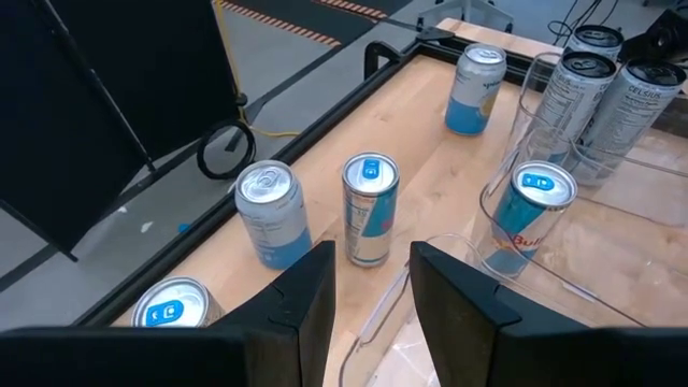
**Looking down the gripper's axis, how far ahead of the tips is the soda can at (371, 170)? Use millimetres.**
Roughly 211 millimetres ahead of the tips.

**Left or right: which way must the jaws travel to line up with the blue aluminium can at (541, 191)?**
Should be right.

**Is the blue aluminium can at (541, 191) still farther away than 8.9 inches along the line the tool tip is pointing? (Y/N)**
N

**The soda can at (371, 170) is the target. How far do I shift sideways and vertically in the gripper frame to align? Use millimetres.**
To line the gripper up with the soda can at (371, 170) in its own frame, it should move 11 millimetres right and 31 millimetres down.

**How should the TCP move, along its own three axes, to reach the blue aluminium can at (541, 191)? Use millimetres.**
Shift 153 millimetres right, 40 millimetres down and 180 millimetres forward.

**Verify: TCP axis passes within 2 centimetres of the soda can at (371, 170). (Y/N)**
N

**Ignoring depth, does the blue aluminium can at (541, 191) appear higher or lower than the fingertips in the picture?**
In the picture, the blue aluminium can at (541, 191) appears higher than the fingertips.

